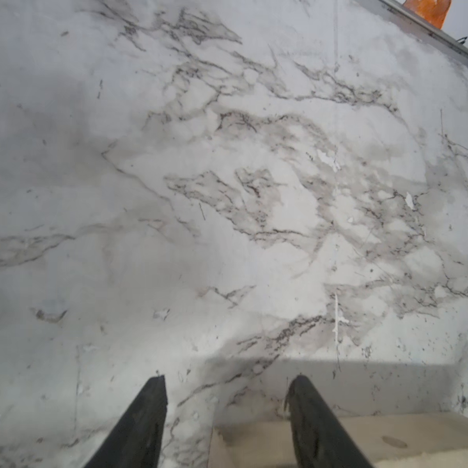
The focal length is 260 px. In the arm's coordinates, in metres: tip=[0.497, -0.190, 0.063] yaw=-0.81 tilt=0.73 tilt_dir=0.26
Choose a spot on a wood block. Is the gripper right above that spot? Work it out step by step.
Wood block: pixel (439, 439)
Where the gripper would land: (189, 355)
Offset right in the picture ≈ 0.146 m
Offset up in the picture ≈ -0.052 m
Picture right, in the arm's axes = (cos(yaw), sin(yaw)) = (cos(-0.81), sin(-0.81)) = (0.689, -0.724)
Picture up, in the arm's axes = (-sin(yaw), cos(yaw)) = (0.724, 0.689)
Move = offset right · picture right + offset up · picture up = 0.146 · (0.689, -0.724) + (-0.052) · (0.724, 0.689) = (0.063, -0.142) m
New position = tip + move = (0.497, -0.190) + (0.063, -0.142) = (0.560, -0.332) m
Distance to move = √(0.063² + (-0.142)²) = 0.155 m
Lined up (within 0.02 m)? 0.155 ≥ 0.02, so no
